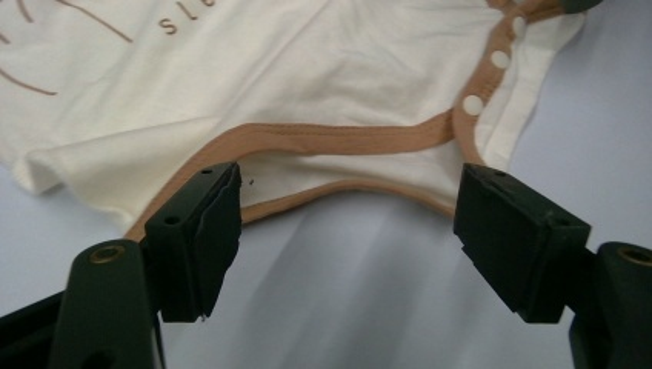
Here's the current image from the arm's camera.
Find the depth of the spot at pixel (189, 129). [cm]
11.4
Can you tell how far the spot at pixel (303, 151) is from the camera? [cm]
11.0
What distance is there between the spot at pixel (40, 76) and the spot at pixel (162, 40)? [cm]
6.3
